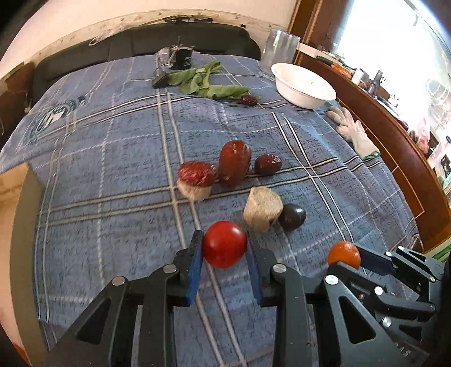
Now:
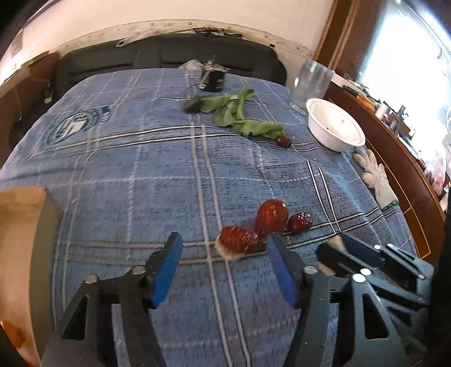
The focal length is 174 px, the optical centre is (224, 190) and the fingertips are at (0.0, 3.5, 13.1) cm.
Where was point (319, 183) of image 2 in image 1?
[287, 131]
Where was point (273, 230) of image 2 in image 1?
[235, 168]
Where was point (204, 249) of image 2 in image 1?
[169, 193]
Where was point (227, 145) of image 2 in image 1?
[191, 106]
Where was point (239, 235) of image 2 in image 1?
[195, 166]
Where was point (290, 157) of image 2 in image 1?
[255, 111]
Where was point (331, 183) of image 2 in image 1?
[299, 130]
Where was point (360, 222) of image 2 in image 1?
[337, 167]
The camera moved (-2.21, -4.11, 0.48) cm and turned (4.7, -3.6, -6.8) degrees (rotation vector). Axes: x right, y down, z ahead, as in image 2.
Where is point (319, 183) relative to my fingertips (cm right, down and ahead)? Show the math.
Same point in image 1: (287, 131)
Lens distortion: too large to triangulate
Depth by eye ≈ 21.1 cm
Right of the camera ≈ 12.8 cm
Down from the camera ≈ -0.9 cm
From the fingertips = (right, down, depth) − fingertips = (12.8, -0.9, 21.1) − (0.0, 3.5, 13.1) = (12.8, -4.4, 8.0) cm
Between the fingers? no
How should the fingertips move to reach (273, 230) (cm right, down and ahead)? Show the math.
Same point in image 1: (235, 168)
Lens distortion: small
Without the rotation = (235, 168) rotated by (-4.7, 3.6, 6.8) degrees = (248, 184)
Disparity in y = 184 − 230 = -46 px
Pixels from centre = 184 − 190 = -6 px
Depth = (focal length × move down − pixels from centre × move ahead) ÷ disparity = (174 × (-4.11) − (-6) × 0.48) ÷ (-46) = (-715.14 − (-2.88)) ÷ (-46) = -712.26 ÷ (-46) = 15.5 cm
Right of the camera ≈ 4.5 cm
Down from the camera ≈ 3.8 cm
From the fingertips = (right, down, depth) − fingertips = (4.5, 3.8, 15.5) − (0.0, 3.5, 13.1) = (4.5, 0.3, 2.4) cm
Between the fingers? no
